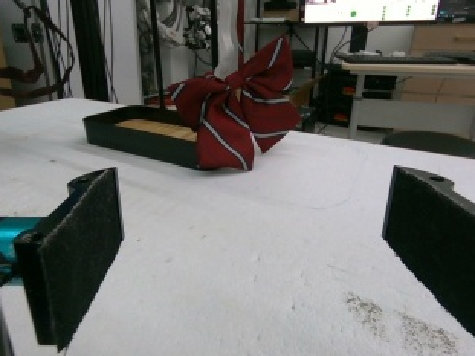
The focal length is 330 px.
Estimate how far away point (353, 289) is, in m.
0.18
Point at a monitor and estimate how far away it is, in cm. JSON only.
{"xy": [333, 6], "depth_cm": 154.8}
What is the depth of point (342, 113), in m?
2.75
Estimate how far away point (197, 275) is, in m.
0.20
